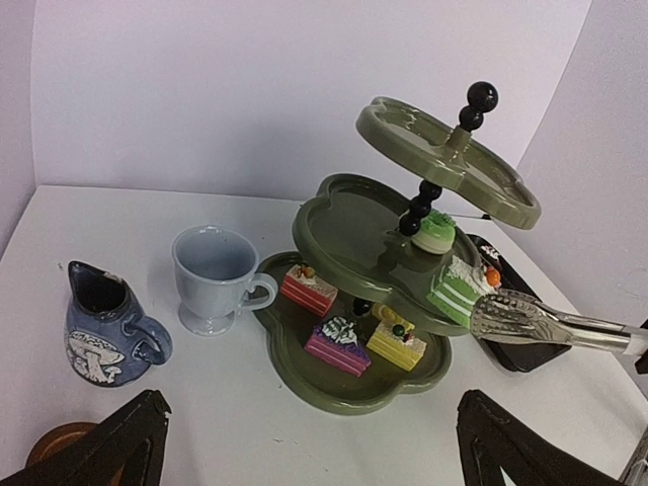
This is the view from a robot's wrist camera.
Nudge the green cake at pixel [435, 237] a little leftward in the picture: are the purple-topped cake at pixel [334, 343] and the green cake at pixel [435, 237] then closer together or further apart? Closer together.
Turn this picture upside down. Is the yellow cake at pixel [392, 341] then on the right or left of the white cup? Left.
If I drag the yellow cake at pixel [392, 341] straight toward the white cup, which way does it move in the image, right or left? Left.
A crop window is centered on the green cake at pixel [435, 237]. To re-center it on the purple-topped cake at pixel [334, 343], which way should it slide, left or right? Left.
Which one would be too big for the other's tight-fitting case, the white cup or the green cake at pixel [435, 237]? The white cup.
